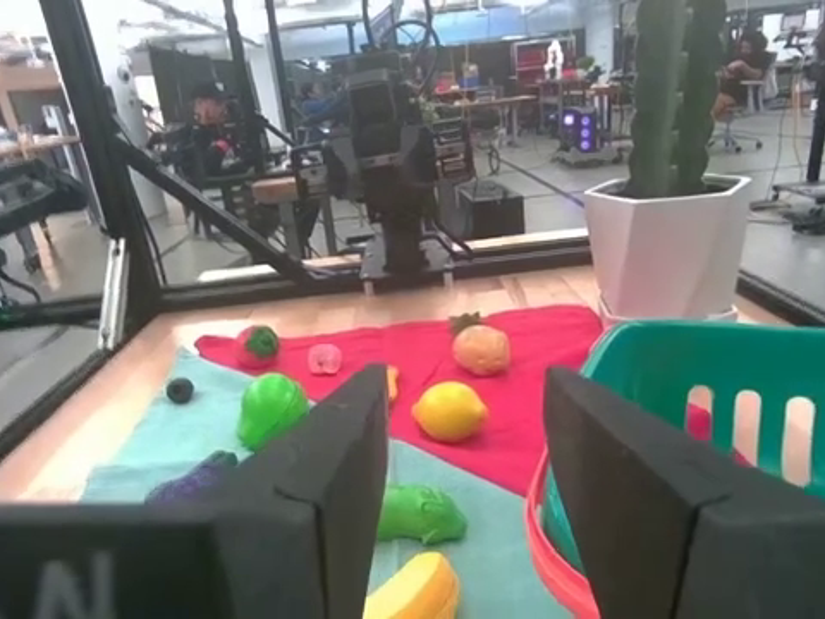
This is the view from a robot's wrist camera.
To be in line with the banana at <416, 594>, the fingertips should slide 1.3 cm left.
Viewed through the wrist-mounted camera, the banana at <416, 594> is displaced vertically from the gripper's boresight by 16.1 cm down.
Counting only the direction the gripper points, the banana at <416, 594> is ahead of the jaw tips by 10.2 cm.
The fingertips would draw level with the yellow lemon at <447, 411> after a forward move of 25.6 cm.
